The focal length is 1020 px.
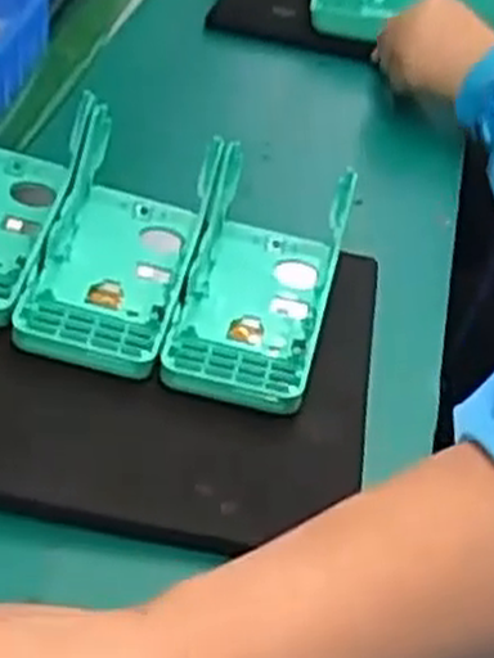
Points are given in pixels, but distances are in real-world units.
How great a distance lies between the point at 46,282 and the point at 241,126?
0.394 m

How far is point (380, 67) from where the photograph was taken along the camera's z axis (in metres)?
0.851

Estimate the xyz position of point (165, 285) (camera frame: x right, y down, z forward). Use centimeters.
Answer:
(-4.4, -2.3, 55.4)

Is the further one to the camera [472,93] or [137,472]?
[472,93]

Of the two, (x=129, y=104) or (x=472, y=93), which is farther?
(x=129, y=104)

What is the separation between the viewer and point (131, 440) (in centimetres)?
49.4

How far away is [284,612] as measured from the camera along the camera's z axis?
314 mm

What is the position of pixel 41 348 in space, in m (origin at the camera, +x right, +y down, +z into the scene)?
(-0.100, 0.010, 0.500)

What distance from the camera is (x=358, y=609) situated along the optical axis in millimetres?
319

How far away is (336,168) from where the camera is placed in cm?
92.1

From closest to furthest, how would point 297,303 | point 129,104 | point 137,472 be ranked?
point 137,472 < point 297,303 < point 129,104

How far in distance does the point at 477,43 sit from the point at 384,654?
574 mm

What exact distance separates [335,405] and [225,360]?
0.062 m

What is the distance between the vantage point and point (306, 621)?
0.314 metres

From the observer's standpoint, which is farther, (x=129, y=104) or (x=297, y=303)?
(x=129, y=104)

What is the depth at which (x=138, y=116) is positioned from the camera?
877 millimetres

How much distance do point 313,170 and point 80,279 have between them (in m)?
0.415

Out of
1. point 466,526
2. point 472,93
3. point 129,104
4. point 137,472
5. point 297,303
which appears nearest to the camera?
point 466,526

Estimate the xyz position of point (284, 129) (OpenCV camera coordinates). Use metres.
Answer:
(0.033, -0.171, 0.890)

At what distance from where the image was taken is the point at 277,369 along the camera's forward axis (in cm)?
52.7

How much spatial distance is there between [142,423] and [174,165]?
45.2 centimetres

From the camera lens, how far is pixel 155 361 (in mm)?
500

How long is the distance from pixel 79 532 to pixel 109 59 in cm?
48.6
